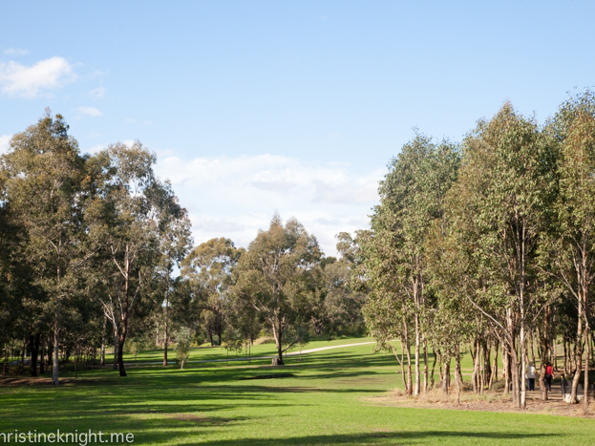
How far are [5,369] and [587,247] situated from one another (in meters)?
57.0

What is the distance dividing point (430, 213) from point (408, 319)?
7.25 metres

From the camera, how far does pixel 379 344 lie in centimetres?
3625

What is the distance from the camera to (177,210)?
77.1m

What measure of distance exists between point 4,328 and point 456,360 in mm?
34203

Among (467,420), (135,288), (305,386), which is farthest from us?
(135,288)

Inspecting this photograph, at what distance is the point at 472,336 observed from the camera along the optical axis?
31283mm

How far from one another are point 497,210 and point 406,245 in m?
7.28

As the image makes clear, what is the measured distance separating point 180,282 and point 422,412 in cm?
5657

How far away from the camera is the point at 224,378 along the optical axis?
52730 mm

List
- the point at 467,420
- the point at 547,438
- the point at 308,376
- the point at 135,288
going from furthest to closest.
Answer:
the point at 135,288 > the point at 308,376 > the point at 467,420 > the point at 547,438

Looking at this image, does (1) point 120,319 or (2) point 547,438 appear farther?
(1) point 120,319

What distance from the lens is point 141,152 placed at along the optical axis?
217ft

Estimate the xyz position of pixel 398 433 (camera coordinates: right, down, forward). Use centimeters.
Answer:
(344, 714, 1871)

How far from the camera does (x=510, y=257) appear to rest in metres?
30.2

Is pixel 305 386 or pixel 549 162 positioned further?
pixel 305 386

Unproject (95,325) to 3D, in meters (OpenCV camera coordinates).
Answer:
(-21.71, 10.96, 59.26)

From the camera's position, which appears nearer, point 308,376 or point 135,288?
point 308,376

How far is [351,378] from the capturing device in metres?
50.3

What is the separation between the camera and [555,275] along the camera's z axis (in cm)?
2915

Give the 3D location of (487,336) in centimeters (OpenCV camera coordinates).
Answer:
(1194, 714, 3455)

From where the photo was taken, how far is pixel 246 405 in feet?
90.9

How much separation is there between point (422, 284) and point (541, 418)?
12.1m
